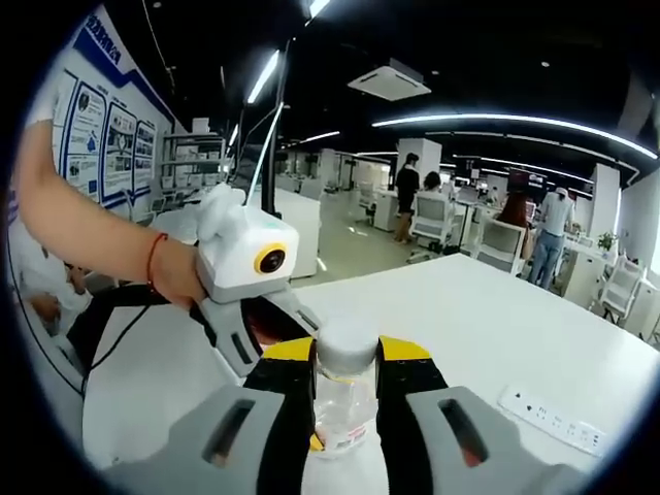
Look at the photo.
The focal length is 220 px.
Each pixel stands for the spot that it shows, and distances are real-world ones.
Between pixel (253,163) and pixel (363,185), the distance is 4.8 m.
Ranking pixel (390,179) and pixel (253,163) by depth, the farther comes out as pixel (390,179).
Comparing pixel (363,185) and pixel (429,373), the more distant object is pixel (363,185).
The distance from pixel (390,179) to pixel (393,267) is 3.2 m.
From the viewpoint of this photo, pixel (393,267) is 2.6 m away.
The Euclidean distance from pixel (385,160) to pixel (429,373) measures 6.0 m.
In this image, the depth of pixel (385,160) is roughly 5.5 m.
